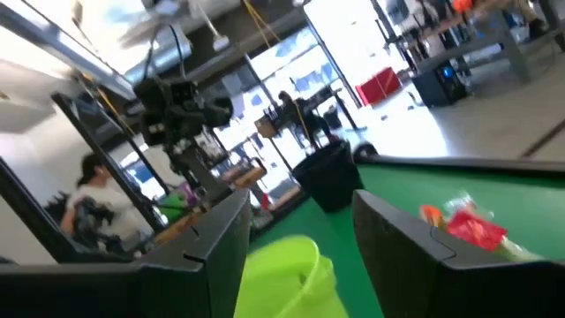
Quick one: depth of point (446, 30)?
That's 339.6 centimetres.
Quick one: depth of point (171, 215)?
That's 206.9 centimetres.
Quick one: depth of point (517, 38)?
That's 291.6 centimetres.
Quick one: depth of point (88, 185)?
That's 210.5 centimetres.
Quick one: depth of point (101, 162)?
That's 219.0 centimetres.
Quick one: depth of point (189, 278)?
That's 5.1 centimetres.
